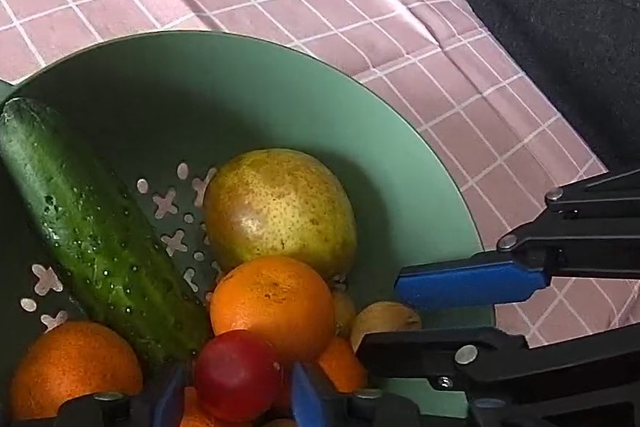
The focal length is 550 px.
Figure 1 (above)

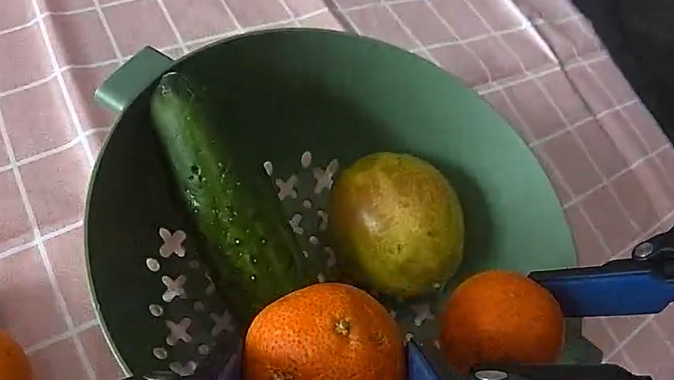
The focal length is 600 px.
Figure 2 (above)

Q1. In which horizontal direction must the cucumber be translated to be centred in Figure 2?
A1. right

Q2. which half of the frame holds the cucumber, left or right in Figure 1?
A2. left

